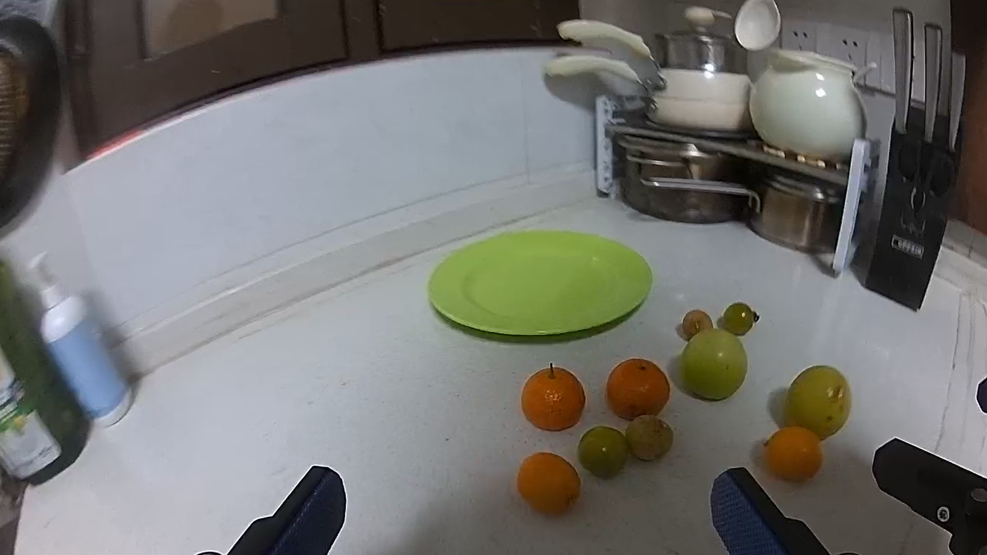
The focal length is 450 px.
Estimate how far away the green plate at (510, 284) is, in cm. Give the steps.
Actual span ≈ 21.5 cm
Opposite edges: (428, 283), (651, 283)
Apparent span = 651 - 428 = 223 px
Distance from the camera = focal length * actual span / apparent span = 450 * 21.5 / 223 = 43.4 cm
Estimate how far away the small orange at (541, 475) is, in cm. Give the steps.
Actual span ≈ 3.6 cm
Opposite edges: (524, 459), (571, 505)
Apparent span = sqrt((571 - 524)^2 + (505 - 459)^2) = 66 px
Distance from the camera = focal length * actual span / apparent span = 450 * 3.6 / 66 = 24.5 cm
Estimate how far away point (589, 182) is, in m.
0.681
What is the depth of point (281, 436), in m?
0.295
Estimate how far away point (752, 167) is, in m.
0.548
